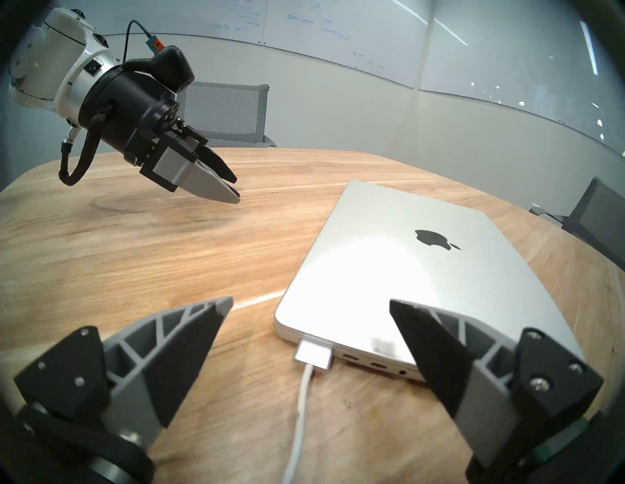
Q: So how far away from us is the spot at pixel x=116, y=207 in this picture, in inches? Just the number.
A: 9.3
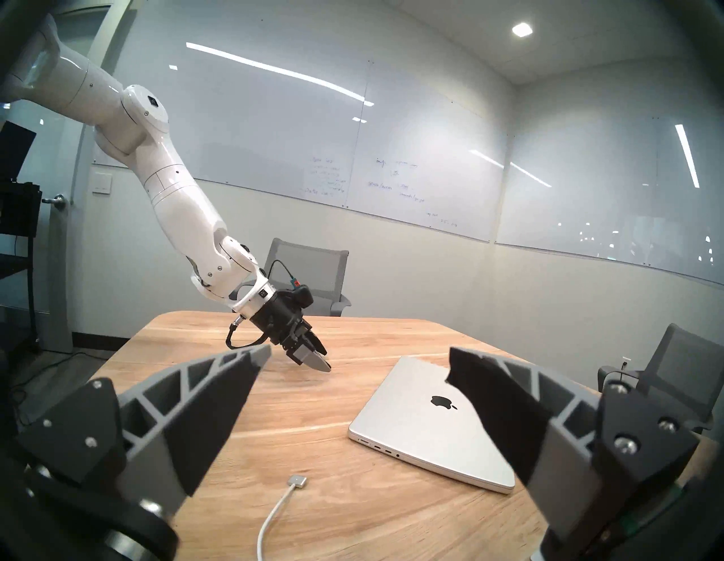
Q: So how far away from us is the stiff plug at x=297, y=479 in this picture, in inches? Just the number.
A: 10.5
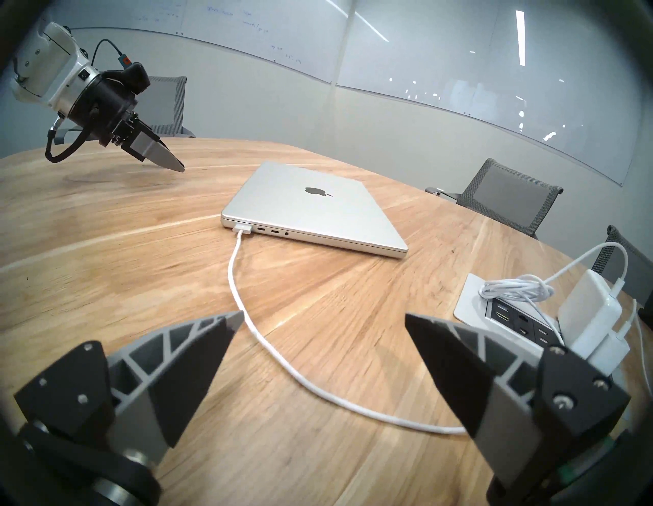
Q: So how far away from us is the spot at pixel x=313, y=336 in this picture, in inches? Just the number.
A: 6.6
